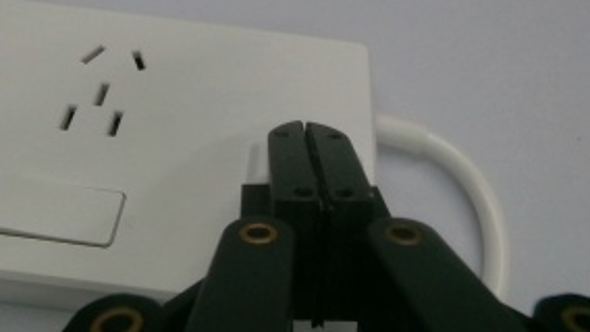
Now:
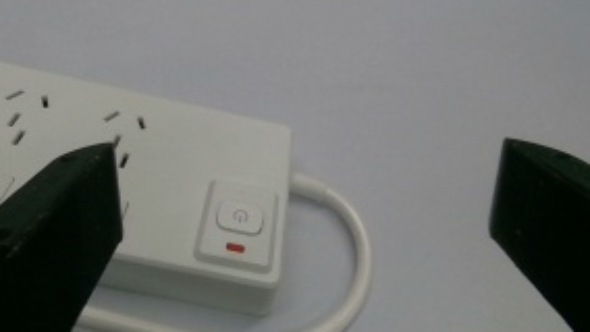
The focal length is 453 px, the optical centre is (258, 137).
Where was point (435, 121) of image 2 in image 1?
[564, 13]
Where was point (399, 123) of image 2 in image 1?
[514, 21]
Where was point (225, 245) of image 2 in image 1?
hidden
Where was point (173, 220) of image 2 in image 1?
[198, 217]
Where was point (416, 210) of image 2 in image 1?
[559, 150]
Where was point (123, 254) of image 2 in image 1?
[122, 284]
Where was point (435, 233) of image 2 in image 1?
out of view
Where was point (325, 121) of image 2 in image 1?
[406, 29]
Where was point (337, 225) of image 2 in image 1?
[445, 184]
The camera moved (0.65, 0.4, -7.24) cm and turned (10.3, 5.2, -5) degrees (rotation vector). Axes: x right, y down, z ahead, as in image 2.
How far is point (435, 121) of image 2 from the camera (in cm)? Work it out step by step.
Match in image 1: (564, 13)
Lens distortion: small
With the camera's turn undone = (564, 13) rotated by (-10.3, -5.2, 5) degrees = (506, 125)
Disparity in x = 506 − 435 = 71 px
Pixels from centre = 506 − 258 = 248 px
Depth = (focal length × move right − pixels from centre × move ahead) / disparity = (453 × 0.65 − 248 × (-7.24)) / 71 = (294.45 − (-1795.52)) / 71 = 2089.97 / 71 = 29.4 cm
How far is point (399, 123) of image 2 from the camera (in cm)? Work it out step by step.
Match in image 1: (514, 21)
Lens distortion: small
With the camera's turn undone = (514, 21) rotated by (-10.3, -5.2, 5) degrees = (462, 127)
Disparity in x = 462 − 399 = 63 px
Pixels from centre = 462 − 258 = 204 px
Depth = (focal length × move right − pixels from centre × move ahead) / disparity = (453 × 0.65 − 204 × (-7.24)) / 63 = (294.45 − (-1476.96)) / 63 = 1771.41 / 63 = 28.1 cm
